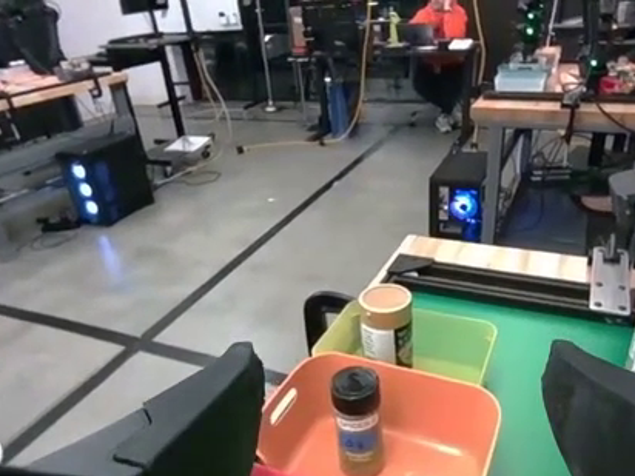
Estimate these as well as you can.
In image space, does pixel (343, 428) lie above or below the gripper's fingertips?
below

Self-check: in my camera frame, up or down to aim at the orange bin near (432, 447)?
down

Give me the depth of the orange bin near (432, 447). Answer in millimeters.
roughly 507 mm

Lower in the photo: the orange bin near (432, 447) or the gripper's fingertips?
the orange bin near (432, 447)

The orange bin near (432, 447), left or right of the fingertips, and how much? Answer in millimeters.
right 66 mm

